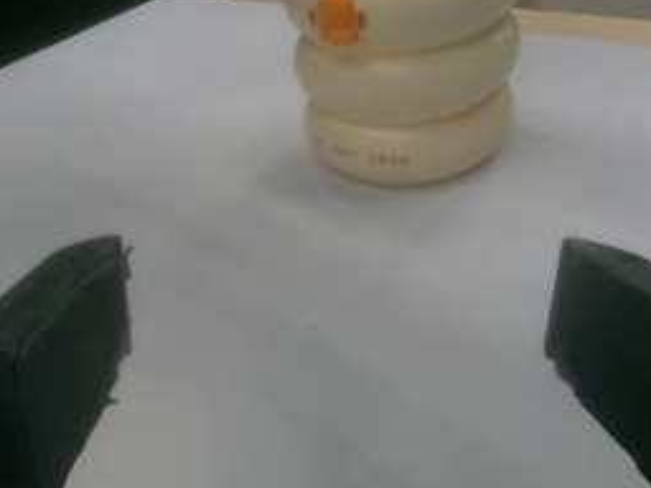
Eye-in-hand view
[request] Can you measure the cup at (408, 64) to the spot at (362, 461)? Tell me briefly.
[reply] Around 6.1 inches, point to point.
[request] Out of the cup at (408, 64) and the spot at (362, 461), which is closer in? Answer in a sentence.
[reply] The nearer one is the spot at (362, 461).
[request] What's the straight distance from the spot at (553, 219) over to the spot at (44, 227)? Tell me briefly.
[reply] Straight line: 9.7 inches.
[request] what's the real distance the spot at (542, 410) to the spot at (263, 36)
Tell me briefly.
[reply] Roughly 14.9 inches.
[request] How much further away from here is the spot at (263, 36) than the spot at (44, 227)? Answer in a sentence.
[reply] The spot at (263, 36) is farther by 6.9 inches.
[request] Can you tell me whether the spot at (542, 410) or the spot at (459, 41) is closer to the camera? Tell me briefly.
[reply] The spot at (542, 410), by the look of it.
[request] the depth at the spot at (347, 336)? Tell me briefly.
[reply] About 8.0 inches from the camera.
